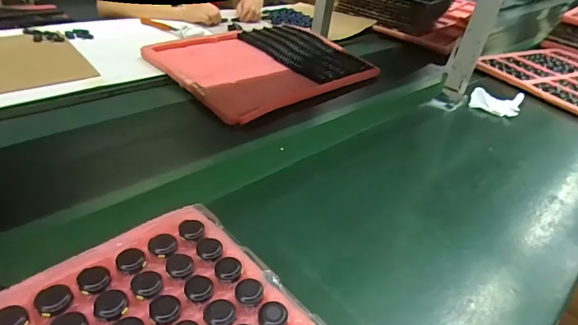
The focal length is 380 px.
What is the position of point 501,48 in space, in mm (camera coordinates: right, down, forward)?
(1418, -761, 2505)

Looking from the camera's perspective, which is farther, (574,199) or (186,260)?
(574,199)

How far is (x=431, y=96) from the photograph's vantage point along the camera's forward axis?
907mm

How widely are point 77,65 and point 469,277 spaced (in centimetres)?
87.5

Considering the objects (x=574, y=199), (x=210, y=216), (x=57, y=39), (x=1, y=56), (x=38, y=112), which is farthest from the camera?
(x=57, y=39)

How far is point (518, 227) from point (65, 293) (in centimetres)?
59.2

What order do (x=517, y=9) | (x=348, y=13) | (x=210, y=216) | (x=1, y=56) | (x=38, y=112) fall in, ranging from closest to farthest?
1. (x=210, y=216)
2. (x=38, y=112)
3. (x=1, y=56)
4. (x=348, y=13)
5. (x=517, y=9)

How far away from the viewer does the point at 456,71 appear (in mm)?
892

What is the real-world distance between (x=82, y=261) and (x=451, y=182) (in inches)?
22.62

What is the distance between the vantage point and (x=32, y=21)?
1.214 metres

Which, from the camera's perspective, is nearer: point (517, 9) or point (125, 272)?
point (125, 272)

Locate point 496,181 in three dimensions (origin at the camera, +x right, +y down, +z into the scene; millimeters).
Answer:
(373, 35, 675)

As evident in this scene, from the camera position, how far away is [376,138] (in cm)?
75.3

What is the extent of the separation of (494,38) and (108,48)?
96.79 inches

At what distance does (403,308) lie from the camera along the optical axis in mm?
434

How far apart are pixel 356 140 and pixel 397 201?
0.560 ft

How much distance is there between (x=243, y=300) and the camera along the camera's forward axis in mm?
382

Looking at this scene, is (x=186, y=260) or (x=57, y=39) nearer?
(x=186, y=260)

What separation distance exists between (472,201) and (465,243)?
109 mm

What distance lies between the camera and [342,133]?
30.09 inches

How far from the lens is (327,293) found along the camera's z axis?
1.437 ft

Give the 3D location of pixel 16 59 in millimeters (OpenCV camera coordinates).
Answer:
(-591, -225, 815)

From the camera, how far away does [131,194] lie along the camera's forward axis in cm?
55.9
